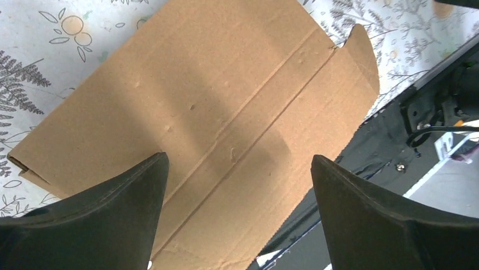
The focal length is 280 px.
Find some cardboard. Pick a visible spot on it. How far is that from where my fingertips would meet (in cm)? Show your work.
Where the fingertips would meet: pixel (241, 160), depth: about 14.9 cm
Cardboard: pixel (229, 88), depth: about 16.1 cm
Forward = object depth - fingertip depth = 16.1 - 14.9 = 1.2 cm
Right of the fingertips: about -0.7 cm
Down from the fingertips: about -4.0 cm
Distance = sqrt(forward^2 + right^2 + down^2) = sqrt(1.2^2 + (-0.7)^2 + (-4.0)^2) = 4.2 cm
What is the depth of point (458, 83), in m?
0.32
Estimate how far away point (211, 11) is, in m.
0.16
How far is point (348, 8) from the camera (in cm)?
26.2
